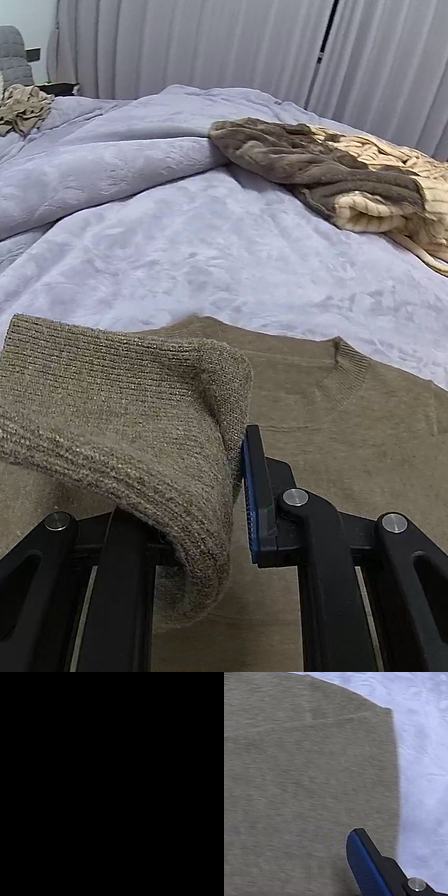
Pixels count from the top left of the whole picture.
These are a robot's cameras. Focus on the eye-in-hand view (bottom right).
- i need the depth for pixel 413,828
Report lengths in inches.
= 7.6
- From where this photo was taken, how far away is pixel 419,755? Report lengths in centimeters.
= 22.6
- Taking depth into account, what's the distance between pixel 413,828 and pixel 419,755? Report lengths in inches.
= 2.7
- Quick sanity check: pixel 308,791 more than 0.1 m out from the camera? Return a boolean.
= true
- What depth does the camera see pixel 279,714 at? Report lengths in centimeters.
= 21.1
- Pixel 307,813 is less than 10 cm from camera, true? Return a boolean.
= false
